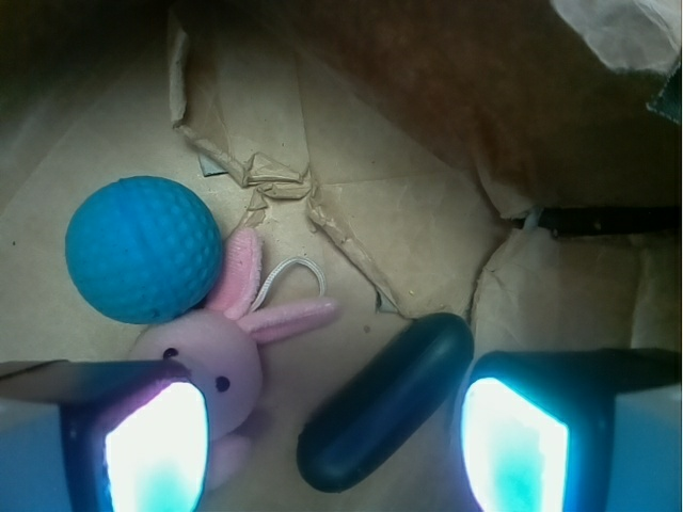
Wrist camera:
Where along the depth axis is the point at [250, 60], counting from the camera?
0.123 metres.
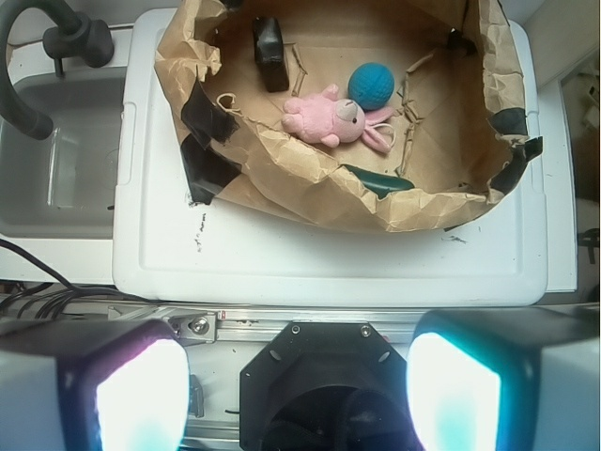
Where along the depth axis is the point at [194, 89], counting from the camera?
0.183 metres.
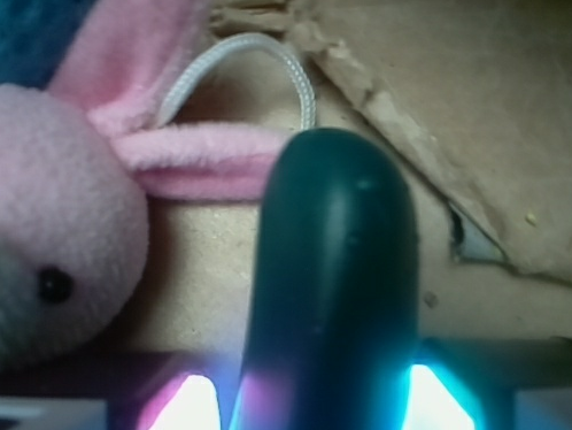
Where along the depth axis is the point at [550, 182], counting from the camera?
0.063 metres.
